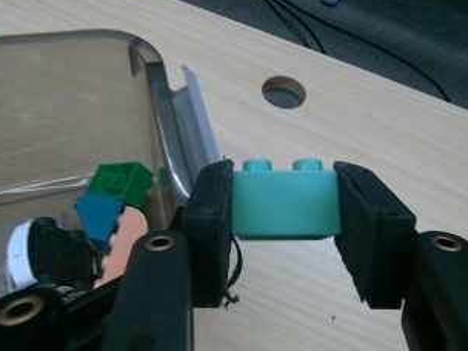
With +z pointing forward from the camera, does the teal brick at (284, 199) have the greater z coordinate compared with the green brick at (120, 182)? no
If the green brick at (120, 182) shifted slightly left in the frame, would the horizontal distance between the green brick at (120, 182) and the teal brick at (284, 199) shrink? no
Which of the green brick at (120, 182) or the teal brick at (284, 199) could the wrist camera touch with a shorter straight move? the teal brick
If the teal brick at (284, 199) and the green brick at (120, 182) exchange spots in this image, where does the teal brick at (284, 199) sit relative to the green brick at (120, 182), right or left? left
